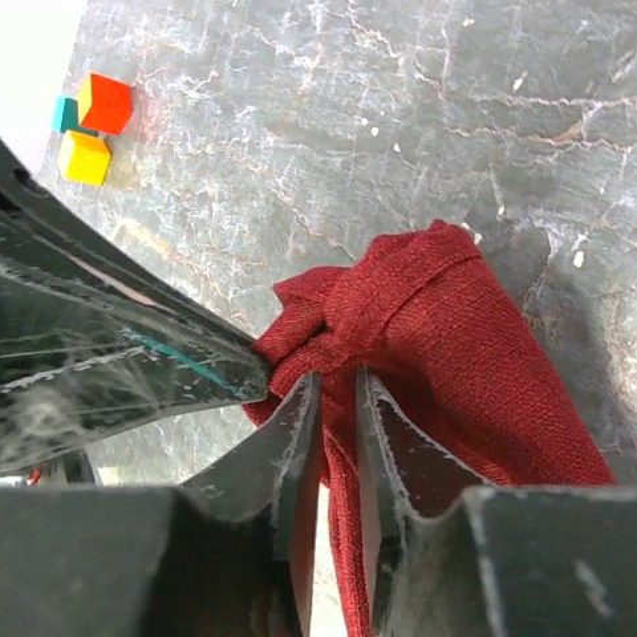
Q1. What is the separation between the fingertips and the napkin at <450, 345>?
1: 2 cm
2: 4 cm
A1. 2

